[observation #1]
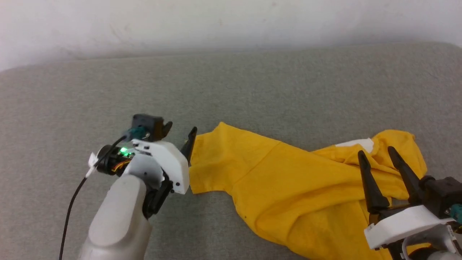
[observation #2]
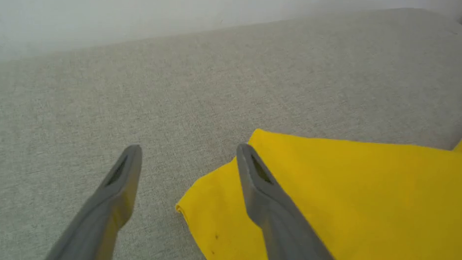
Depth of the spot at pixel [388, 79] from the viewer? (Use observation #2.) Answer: roughly 29.6 cm
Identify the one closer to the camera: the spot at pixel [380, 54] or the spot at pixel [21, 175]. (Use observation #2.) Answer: the spot at pixel [21, 175]
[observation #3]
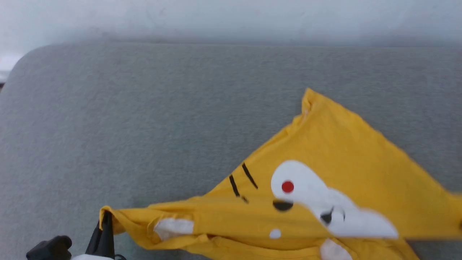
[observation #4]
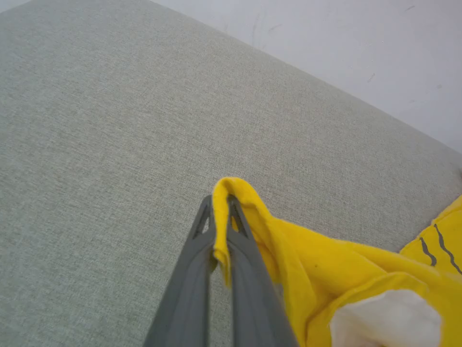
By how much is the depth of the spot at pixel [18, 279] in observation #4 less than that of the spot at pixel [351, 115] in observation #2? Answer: 12.3 cm
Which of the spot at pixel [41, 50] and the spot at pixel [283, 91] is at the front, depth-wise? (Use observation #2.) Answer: the spot at pixel [283, 91]
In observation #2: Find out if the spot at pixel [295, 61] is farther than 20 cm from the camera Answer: yes
